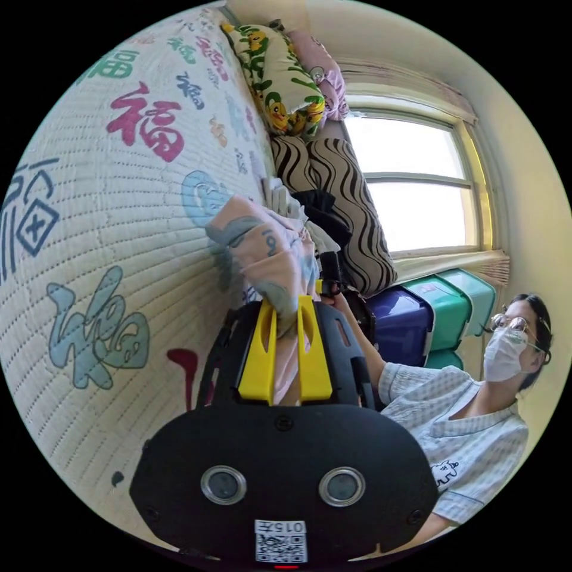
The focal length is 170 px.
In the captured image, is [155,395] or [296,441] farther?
[155,395]

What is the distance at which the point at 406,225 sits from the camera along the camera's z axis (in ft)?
4.368

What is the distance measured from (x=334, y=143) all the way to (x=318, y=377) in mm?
1280

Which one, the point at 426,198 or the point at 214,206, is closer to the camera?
the point at 214,206

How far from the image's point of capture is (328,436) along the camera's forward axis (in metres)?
0.041

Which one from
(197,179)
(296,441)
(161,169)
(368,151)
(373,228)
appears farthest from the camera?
(368,151)

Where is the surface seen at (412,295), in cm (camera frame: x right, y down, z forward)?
(78.5, 3.2, 90.6)

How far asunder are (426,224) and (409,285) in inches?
32.85

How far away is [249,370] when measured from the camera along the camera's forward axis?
2.75 inches

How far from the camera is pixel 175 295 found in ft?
0.493

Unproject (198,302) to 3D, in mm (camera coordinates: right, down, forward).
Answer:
(-110, 15, 185)

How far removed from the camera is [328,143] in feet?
2.679

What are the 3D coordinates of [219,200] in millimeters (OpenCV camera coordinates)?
(-119, -153, 246)

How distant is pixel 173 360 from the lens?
132 mm

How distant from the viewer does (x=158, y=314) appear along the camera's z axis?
127 mm

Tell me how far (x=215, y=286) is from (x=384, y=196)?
1.708 m

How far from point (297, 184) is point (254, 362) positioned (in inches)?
40.55

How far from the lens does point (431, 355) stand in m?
0.792

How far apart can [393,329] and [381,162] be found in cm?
148.5

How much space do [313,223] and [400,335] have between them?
75.1 centimetres

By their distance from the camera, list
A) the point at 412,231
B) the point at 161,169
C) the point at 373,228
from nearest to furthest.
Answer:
the point at 161,169 < the point at 373,228 < the point at 412,231

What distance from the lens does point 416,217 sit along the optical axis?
1.281m

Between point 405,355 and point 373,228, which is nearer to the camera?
point 405,355
